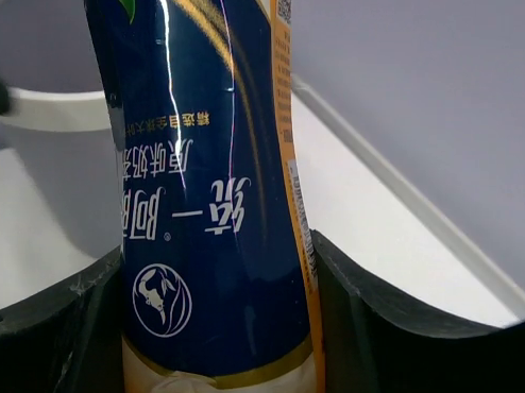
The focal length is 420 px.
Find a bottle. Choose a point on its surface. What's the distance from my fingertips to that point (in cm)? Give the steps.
Where the fingertips would meet: pixel (228, 242), depth: about 14.9 cm
Bottle: pixel (188, 6), depth: about 10.1 cm
Forward = object depth - fingertip depth = 10.1 - 14.9 = -4.8 cm
Right of the fingertips: about -0.8 cm
Down from the fingertips: about -6.3 cm
Total distance = sqrt(forward^2 + right^2 + down^2) = sqrt((-4.8)^2 + (-0.8)^2 + (-6.3)^2) = 8.0 cm
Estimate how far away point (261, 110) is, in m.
0.108
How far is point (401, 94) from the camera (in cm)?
57.9
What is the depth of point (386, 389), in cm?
6.3
